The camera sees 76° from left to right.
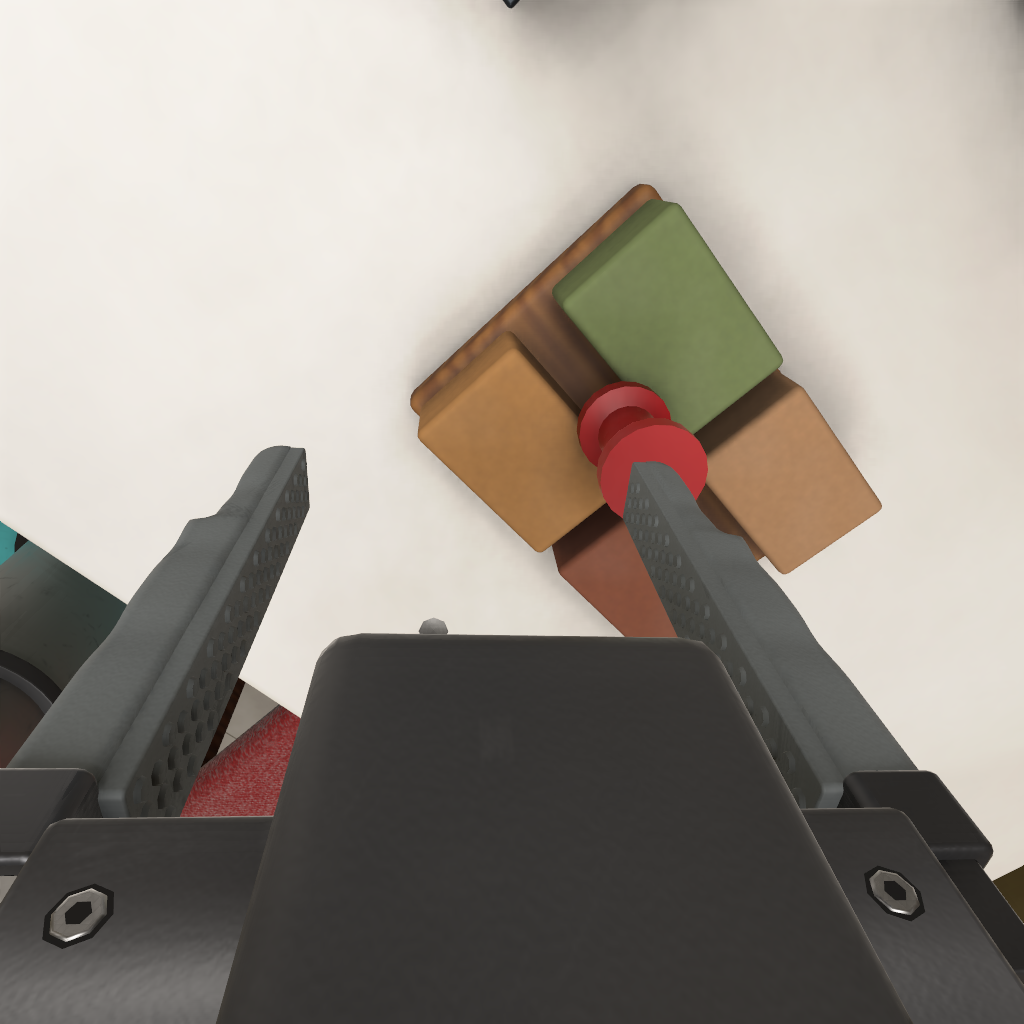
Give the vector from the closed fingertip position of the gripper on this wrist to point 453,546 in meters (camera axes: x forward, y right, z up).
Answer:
(0.239, -0.026, -0.028)

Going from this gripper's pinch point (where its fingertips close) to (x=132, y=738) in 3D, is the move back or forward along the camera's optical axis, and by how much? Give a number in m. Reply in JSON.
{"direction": "back", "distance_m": 0.089}

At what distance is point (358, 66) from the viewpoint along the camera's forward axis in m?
0.290

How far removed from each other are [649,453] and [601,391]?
56mm

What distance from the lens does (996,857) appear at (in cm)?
60.9

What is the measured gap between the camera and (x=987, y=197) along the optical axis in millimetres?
336

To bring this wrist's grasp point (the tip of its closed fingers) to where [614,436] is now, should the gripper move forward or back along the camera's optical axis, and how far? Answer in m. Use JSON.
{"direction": "forward", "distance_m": 0.095}

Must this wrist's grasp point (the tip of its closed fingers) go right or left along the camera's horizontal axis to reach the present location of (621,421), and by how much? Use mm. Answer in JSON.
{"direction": "right", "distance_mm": 58}

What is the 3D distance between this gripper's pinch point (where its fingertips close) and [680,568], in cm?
6.0

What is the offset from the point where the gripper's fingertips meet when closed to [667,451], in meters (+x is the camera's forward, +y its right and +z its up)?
(0.092, 0.072, 0.017)

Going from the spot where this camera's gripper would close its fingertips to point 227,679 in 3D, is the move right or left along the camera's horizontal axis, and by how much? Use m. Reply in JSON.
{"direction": "left", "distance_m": 0.035}

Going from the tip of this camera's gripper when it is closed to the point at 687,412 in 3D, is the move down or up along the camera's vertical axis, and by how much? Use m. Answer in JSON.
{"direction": "up", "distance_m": 0.041}

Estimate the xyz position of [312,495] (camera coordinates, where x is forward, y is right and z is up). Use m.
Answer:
(0.384, -0.116, 0.010)

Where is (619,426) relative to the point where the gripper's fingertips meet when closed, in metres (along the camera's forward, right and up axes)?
(0.116, 0.057, 0.030)

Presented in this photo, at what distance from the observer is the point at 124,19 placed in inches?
10.85

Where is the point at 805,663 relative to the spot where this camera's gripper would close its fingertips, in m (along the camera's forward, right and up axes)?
(-0.068, 0.055, -0.030)

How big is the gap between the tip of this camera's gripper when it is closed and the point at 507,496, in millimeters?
161

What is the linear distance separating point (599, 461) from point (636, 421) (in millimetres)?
22

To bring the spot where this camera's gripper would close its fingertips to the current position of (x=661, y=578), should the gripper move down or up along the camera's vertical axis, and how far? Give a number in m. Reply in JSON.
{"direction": "down", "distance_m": 0.022}
